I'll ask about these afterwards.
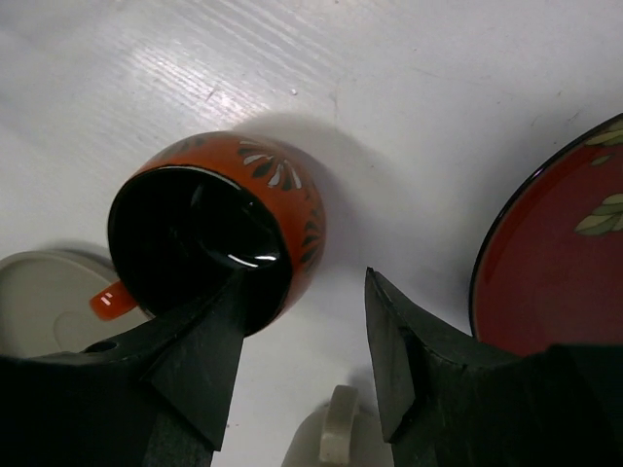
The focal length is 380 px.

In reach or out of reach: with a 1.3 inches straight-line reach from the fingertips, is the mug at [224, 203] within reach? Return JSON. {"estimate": false}
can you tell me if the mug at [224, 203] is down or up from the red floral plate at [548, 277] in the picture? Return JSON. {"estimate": "up"}
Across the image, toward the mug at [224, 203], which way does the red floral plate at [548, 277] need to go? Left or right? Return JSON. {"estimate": "left"}
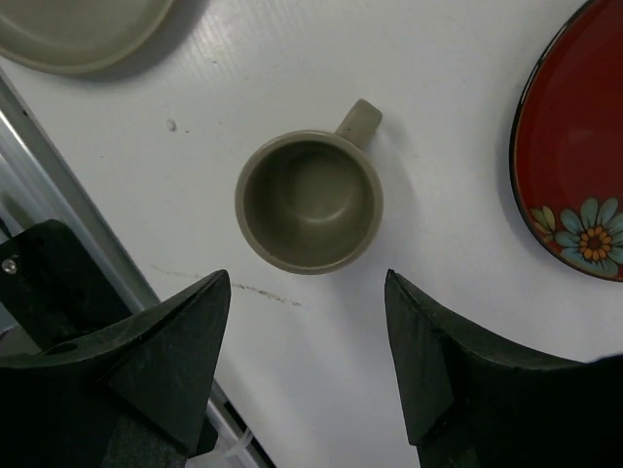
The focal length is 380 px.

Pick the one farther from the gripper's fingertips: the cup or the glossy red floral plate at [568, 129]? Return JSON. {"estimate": "glossy red floral plate"}
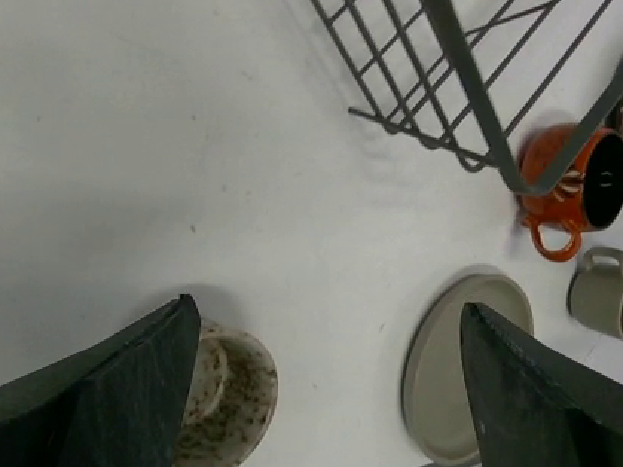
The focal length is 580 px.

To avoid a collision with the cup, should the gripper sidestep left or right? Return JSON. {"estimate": "left"}
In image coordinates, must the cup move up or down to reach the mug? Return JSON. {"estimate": "up"}
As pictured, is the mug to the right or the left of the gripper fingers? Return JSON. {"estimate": "right"}
